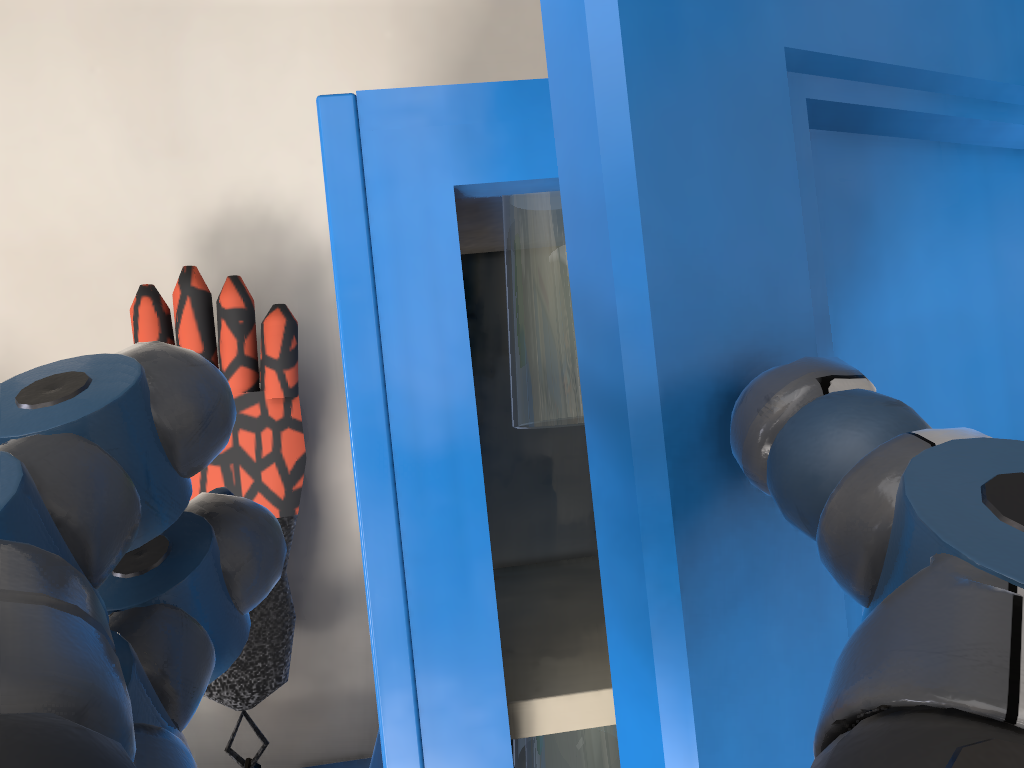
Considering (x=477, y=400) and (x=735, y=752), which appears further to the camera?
(x=477, y=400)

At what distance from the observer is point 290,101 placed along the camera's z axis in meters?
0.503

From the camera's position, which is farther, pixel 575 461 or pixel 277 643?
pixel 575 461

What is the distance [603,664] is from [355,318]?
194 millimetres

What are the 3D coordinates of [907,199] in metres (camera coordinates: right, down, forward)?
(0.092, -0.043, 0.153)

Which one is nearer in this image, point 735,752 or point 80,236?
point 735,752

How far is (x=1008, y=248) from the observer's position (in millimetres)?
169

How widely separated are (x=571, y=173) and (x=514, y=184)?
150 millimetres

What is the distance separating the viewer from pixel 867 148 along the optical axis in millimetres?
149

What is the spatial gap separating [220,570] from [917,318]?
0.154 meters

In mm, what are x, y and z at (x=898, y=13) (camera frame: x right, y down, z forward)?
(84, -80, 143)

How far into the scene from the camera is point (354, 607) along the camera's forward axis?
19.66 inches

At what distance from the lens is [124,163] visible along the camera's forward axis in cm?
49.2

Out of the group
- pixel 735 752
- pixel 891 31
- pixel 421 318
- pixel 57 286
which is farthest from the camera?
pixel 57 286

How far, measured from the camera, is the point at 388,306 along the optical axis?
10.16 inches

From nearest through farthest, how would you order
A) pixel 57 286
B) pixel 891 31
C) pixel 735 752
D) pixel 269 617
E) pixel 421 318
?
pixel 735 752
pixel 891 31
pixel 421 318
pixel 269 617
pixel 57 286

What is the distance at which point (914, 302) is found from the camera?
0.500ft

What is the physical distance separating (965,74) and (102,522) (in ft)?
0.624

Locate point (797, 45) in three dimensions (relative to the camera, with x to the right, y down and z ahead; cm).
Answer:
(5.6, -6.6, 13.0)

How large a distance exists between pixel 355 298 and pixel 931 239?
189 millimetres

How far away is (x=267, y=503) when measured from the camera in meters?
0.414

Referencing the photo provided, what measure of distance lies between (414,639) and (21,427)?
201 mm

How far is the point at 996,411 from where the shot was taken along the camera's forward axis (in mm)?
163
